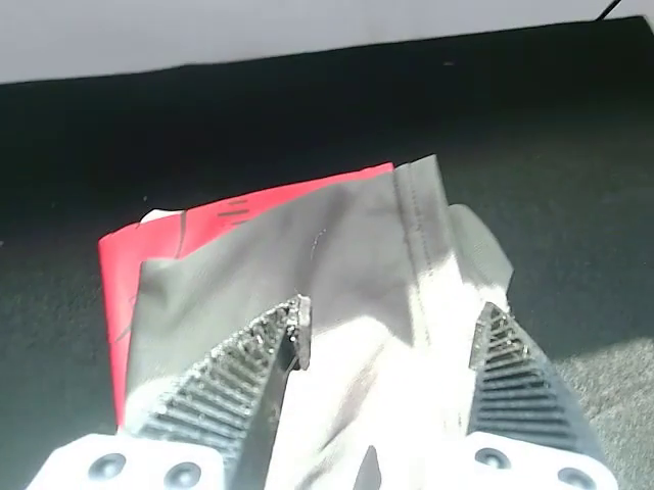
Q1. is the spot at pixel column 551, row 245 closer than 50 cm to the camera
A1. yep

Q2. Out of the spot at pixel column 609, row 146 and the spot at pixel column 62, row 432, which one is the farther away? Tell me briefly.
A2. The spot at pixel column 609, row 146, I'd say.

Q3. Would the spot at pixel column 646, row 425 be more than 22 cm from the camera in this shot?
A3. yep

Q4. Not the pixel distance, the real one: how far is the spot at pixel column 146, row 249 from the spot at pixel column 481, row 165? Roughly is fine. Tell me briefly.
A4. My estimate is 24 cm.

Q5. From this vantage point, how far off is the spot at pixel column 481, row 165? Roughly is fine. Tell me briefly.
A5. Close to 35 cm.

